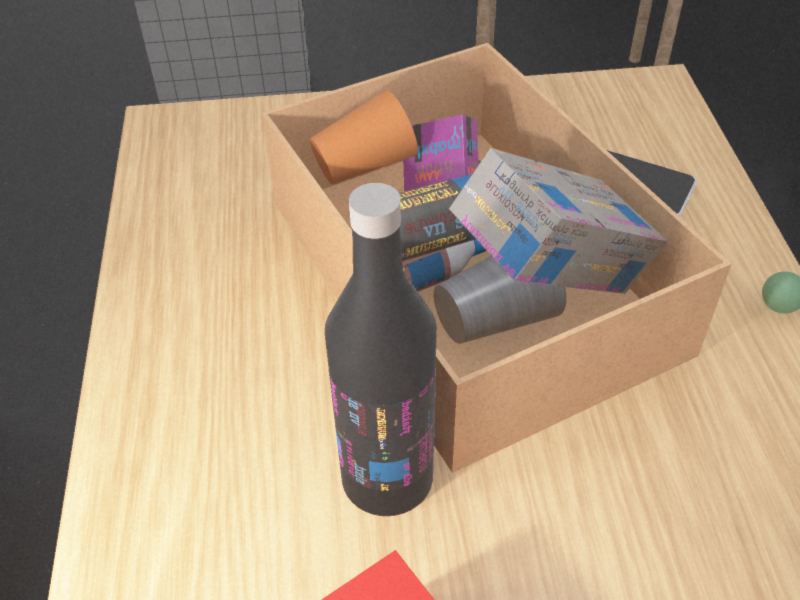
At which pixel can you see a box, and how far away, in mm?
[442, 151], 890 mm

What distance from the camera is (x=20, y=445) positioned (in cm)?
156.7

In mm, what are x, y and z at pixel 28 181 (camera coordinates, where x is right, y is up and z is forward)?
(-839, 268, 2047)

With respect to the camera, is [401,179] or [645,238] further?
[401,179]

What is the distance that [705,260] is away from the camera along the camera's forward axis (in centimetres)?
76.3

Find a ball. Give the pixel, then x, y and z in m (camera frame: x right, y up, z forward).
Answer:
(782,292), at (0.353, 0.007, 0.837)

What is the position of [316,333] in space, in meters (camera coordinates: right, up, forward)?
(-0.079, -0.032, 0.854)

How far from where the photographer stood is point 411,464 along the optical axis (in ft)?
2.222

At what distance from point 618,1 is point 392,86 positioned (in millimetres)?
1823

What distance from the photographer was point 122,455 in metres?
0.766

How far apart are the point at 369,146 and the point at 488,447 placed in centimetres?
30.4

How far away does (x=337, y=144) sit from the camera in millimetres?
851

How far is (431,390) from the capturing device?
637 mm

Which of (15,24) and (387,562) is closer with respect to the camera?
(387,562)

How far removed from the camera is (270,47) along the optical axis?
2129mm

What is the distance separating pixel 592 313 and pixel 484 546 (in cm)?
26.6

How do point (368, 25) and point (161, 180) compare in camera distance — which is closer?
point (161, 180)

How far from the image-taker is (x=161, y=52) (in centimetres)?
210.7

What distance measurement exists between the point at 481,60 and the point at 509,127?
0.078 meters
